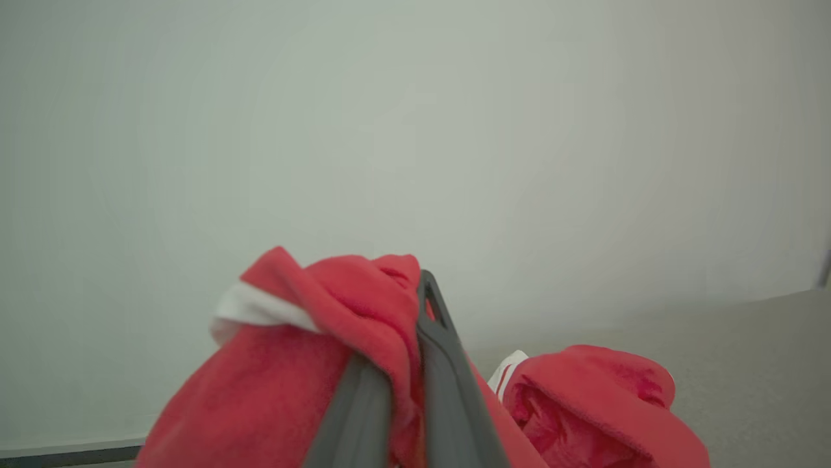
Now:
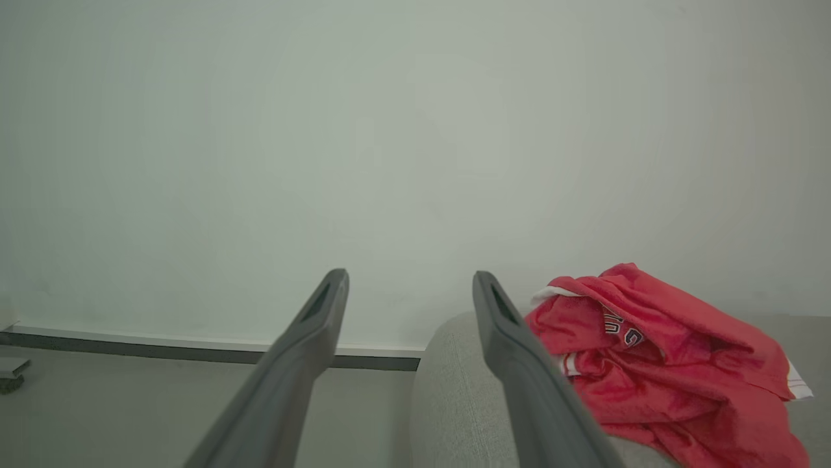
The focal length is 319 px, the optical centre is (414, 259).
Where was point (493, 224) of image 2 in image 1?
[445, 264]
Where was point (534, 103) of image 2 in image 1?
[461, 142]
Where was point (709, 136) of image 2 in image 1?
[640, 142]
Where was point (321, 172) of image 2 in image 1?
[259, 243]
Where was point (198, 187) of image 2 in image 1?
[135, 278]
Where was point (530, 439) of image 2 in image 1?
on the gripper
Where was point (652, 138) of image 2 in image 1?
[584, 155]
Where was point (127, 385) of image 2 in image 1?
out of view
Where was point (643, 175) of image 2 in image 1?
[584, 191]
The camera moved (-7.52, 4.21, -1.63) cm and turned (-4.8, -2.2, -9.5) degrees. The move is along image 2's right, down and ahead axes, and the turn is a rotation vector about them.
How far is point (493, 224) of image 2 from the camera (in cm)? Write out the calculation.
Same point in image 1: (445, 264)
Lens distortion: small
With the camera's turn undone = (445, 264) rotated by (4.8, 2.2, 9.5) degrees = (458, 243)
Disparity in x = 458 − 493 = -35 px
Pixels from centre = 458 − 414 = 44 px
Depth = (focal length × move right − pixels from centre × move ahead) ÷ disparity = (319 × (-7.52) − 44 × (-1.63)) ÷ (-35) = (-2398.88 − (-71.72)) ÷ (-35) = -2327.16 ÷ (-35) = 66.5 cm
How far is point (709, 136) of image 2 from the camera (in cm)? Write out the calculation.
Same point in image 1: (640, 142)
Lens distortion: too large to triangulate
Depth ≈ 61.5 cm
